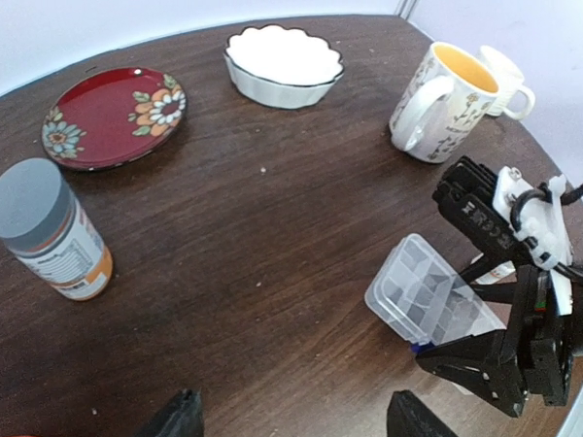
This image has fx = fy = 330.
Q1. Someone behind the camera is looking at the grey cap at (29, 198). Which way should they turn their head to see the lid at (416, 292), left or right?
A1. Right

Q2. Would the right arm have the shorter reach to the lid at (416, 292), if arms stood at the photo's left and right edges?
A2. Yes

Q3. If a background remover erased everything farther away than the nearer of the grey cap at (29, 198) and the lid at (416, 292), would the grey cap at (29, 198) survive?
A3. Yes

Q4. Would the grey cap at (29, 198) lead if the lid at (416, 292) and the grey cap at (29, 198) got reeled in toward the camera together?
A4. Yes

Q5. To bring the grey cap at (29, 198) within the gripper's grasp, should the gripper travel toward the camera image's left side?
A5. Yes

